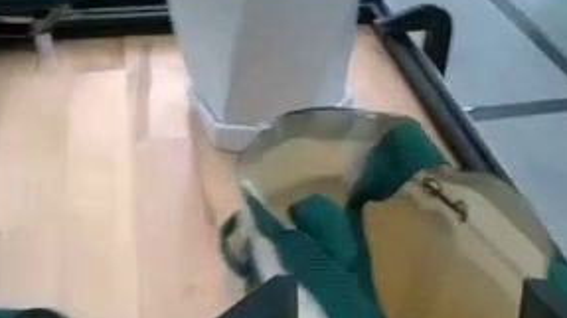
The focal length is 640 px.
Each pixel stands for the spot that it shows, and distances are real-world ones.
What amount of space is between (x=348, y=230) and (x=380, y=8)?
456 mm

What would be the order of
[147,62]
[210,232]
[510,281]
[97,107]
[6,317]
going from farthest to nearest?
1. [147,62]
2. [97,107]
3. [210,232]
4. [6,317]
5. [510,281]

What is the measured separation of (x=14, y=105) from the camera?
0.54 meters

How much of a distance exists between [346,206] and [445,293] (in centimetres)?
6.5

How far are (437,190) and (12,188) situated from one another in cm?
31.3

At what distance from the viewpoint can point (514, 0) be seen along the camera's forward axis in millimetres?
2834

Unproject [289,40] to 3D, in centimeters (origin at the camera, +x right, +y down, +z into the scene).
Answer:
(0.6, -7.8, 43.5)

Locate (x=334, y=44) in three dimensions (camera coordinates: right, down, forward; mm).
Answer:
(37, -80, 454)

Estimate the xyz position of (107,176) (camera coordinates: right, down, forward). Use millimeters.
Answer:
(-123, 13, 471)

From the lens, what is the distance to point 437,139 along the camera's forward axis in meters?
0.52

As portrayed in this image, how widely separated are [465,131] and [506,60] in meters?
2.07

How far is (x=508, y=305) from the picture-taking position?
9.78 inches

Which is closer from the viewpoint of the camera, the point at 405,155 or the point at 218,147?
the point at 405,155

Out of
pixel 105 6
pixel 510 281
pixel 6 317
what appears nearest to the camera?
pixel 510 281

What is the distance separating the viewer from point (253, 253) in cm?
25.8

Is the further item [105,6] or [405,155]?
[105,6]

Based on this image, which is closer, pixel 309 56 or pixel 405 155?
pixel 405 155

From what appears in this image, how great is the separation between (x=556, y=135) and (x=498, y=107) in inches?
8.58

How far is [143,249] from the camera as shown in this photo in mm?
416

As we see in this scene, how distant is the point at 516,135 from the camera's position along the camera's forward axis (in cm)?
201.1

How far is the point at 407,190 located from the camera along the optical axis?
0.28 metres

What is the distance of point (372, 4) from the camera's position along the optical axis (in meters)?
0.66

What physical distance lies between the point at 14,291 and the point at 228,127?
18.0cm
